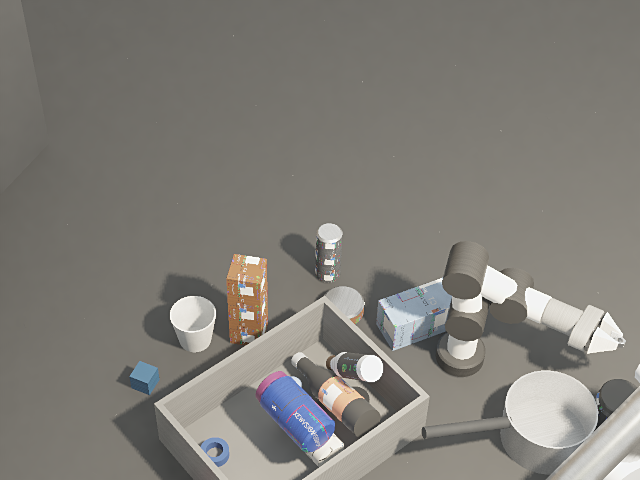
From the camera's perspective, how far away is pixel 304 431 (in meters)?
2.200

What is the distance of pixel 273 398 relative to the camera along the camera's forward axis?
7.364ft

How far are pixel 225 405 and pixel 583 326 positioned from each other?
691 millimetres

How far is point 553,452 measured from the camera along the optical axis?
2239mm

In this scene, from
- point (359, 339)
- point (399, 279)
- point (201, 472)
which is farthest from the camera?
point (399, 279)

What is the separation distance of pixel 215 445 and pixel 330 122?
91.3 centimetres

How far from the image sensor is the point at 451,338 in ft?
7.880

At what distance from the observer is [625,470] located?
7.043ft

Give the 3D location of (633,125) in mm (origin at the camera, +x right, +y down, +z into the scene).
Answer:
(737, -269, 2923)

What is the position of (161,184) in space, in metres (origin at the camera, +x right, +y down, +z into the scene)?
(-0.353, -0.124, 2.767)

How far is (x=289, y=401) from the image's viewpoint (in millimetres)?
2231

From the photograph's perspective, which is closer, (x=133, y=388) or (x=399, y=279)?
(x=133, y=388)

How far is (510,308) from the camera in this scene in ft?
7.683

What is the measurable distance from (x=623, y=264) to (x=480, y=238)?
1.005ft

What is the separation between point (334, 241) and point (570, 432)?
0.590 meters

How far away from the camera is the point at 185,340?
2430 mm

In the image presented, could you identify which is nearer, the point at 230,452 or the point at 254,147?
the point at 230,452
